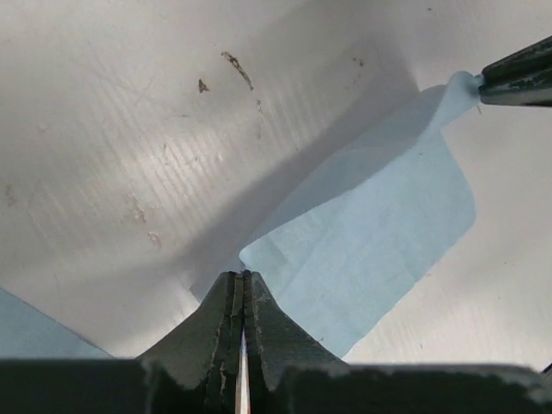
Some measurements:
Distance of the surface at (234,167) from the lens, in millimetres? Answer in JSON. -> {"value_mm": 179}
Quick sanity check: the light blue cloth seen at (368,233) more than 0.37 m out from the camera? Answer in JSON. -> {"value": false}
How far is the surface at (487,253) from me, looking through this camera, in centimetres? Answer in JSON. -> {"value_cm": 24.5}
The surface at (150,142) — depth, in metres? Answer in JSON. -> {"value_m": 0.164}
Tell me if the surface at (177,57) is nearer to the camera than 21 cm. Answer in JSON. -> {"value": true}
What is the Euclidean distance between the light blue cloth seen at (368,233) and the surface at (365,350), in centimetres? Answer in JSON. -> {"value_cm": 5.7}
